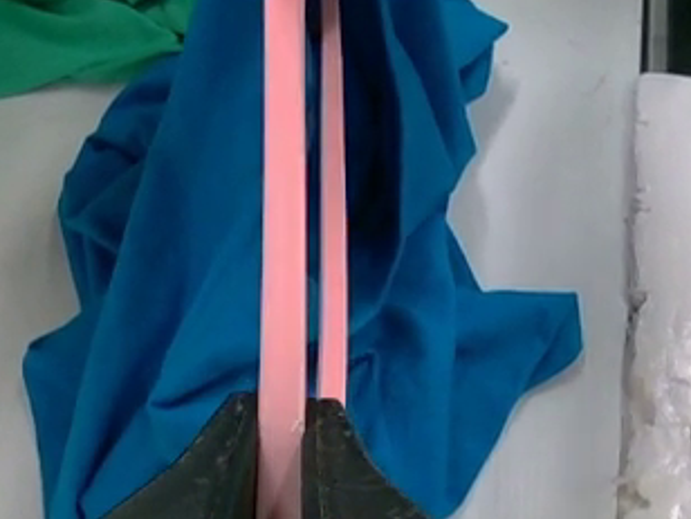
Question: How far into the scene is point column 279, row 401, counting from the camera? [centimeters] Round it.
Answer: 13 cm

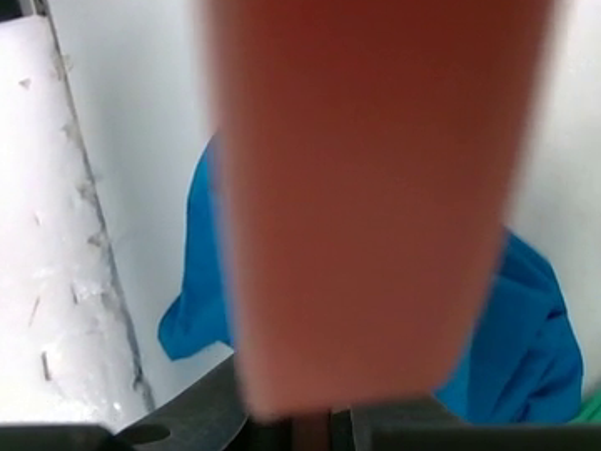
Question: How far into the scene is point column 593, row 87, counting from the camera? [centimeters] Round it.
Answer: 49 cm

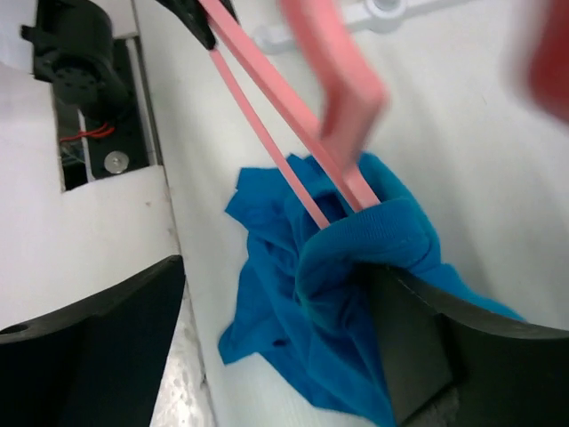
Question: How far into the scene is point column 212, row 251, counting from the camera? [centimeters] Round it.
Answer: 41 cm

